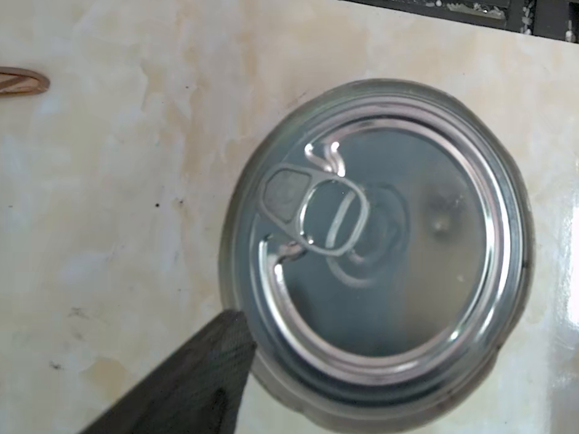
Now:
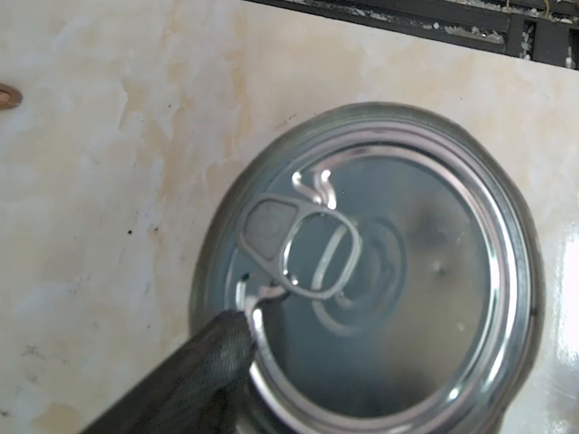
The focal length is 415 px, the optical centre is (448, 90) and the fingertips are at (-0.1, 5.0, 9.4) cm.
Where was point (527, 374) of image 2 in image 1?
[519, 318]
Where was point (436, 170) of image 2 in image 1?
[437, 141]
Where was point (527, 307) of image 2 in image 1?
[519, 260]
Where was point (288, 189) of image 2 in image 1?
[301, 160]
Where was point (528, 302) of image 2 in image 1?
[520, 256]
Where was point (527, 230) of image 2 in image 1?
[519, 192]
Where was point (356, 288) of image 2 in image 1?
[366, 245]
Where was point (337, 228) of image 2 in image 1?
[347, 194]
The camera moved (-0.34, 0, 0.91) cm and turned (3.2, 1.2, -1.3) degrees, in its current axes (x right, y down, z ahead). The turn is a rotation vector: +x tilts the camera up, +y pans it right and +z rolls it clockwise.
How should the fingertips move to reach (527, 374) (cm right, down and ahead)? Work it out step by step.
Same point in image 1: (519, 318)
Lens distortion: small
Without the rotation = (519, 318) rotated by (-3.2, -1.2, 1.3) degrees = (507, 350)
Parallax in y = 350 - 374 = -24 px
Pixels from centre = 350 - 90 = 260 px
Depth = (focal length * move down - pixels from centre * move ahead) / parallax = (415 * 0 - 260 * 0.91) / (-24) = (0 - 236.6) / (-24) = -236.6 / (-24) = 9.9 cm
Right of the camera ~ 1.9 cm
Down from the camera ~ 6.4 cm
Offset = (right, down, depth) - fingertips = (1.9, 6.4, 9.9) - (-0.1, 5.0, 9.4) = (2.0, 1.4, 0.5) cm
Would closing now pinch that exact spot? maybe
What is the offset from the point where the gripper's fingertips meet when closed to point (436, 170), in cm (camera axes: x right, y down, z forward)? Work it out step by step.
Same point in image 1: (437, 141)
Lens distortion: small
Without the rotation = (437, 141) rotated by (-3.2, -1.2, 1.3) degrees = (427, 164)
Parallax in x = 427 - 436 = -9 px, too small to triangulate
Estimated depth ~ 11.3 cm
Right of the camera ~ -0.3 cm
Down from the camera ~ 2.0 cm
Offset = (right, down, depth) - fingertips = (-0.3, 2.0, 11.3) - (-0.1, 5.0, 9.4) = (-0.2, -3.0, 1.9) cm
Would closing now pinch that exact spot? no
